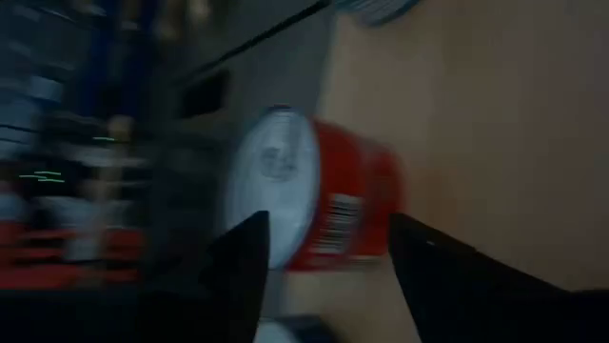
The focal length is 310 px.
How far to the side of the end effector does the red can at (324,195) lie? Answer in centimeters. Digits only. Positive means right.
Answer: -0.3
